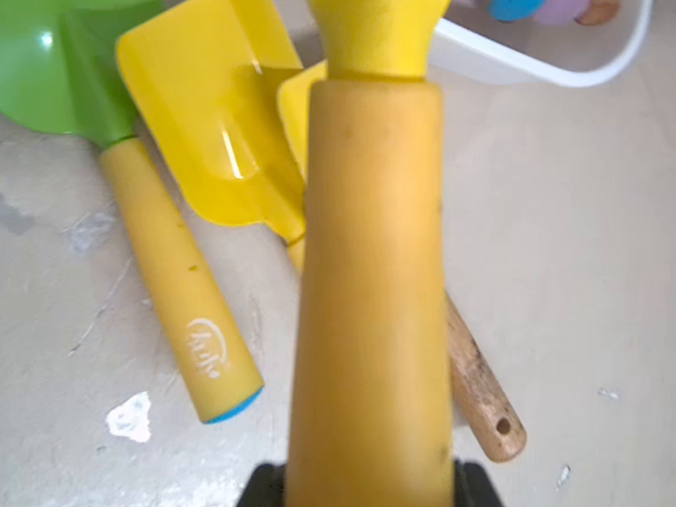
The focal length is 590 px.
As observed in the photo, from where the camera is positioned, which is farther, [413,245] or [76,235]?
[76,235]

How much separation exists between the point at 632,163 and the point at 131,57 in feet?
0.93

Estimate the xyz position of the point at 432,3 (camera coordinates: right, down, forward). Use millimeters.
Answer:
(13, -31, 74)

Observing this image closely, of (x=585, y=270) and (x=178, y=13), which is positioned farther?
(x=585, y=270)

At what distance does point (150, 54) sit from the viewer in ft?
0.69

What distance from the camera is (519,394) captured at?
31.5cm

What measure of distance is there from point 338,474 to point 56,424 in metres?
0.19

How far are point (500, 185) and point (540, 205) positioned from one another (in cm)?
2.8

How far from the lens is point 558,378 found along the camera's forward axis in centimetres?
32.4

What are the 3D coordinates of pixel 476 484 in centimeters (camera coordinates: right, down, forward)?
(2.0, 3.0, 8.8)

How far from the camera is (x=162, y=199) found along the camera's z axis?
22.1 centimetres

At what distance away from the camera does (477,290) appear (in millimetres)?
301

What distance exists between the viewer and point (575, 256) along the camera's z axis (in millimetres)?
325

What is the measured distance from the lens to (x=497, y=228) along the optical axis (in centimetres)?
30.4

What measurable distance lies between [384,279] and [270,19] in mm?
183

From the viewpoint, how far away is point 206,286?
8.67 inches

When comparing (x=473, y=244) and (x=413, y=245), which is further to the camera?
(x=473, y=244)
